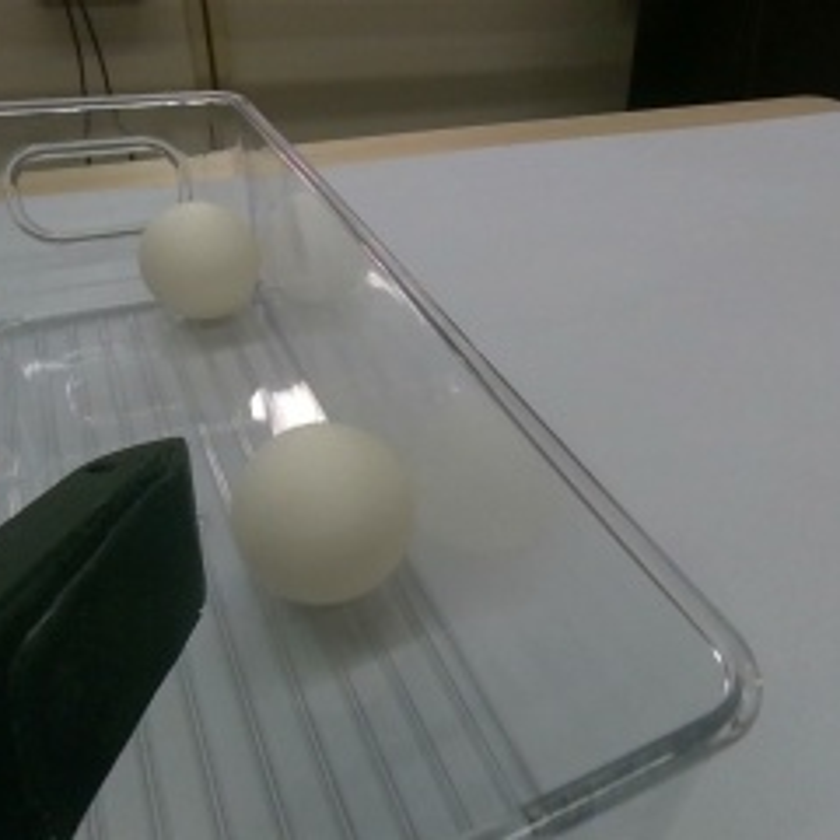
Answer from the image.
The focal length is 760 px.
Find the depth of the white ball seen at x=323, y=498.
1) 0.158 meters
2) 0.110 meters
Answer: 1
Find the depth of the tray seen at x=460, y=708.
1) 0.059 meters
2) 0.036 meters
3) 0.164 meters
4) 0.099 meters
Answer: 3
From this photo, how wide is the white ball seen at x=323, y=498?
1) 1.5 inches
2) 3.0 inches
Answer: 1
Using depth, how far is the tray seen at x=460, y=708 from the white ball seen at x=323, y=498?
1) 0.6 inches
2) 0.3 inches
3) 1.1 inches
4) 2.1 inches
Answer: 4
